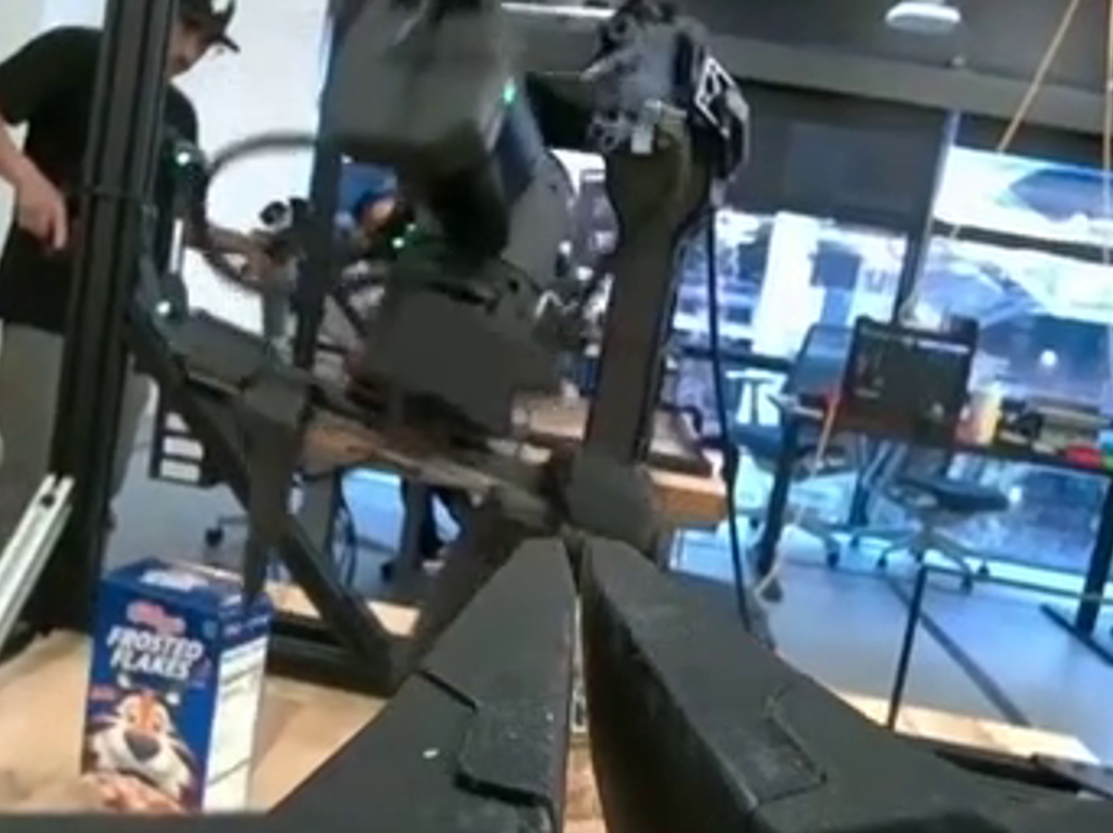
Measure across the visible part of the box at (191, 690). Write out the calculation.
Actual span ~ 8.2 cm
Edges: (91, 679), (260, 698)
Apparent span = sqrt((260 - 91)**2 + (698 - 679)**2) = 170 px
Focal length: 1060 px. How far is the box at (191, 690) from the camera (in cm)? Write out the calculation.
Depth = focal length * actual span / apparent span = 1060 * 8.2 / 170 = 51.1 cm
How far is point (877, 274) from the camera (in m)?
4.140
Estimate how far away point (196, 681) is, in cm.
49.1
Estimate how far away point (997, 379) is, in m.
4.199
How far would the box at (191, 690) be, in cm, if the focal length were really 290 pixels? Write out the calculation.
Depth = focal length * actual span / apparent span = 290 * 8.2 / 170 = 14.0 cm
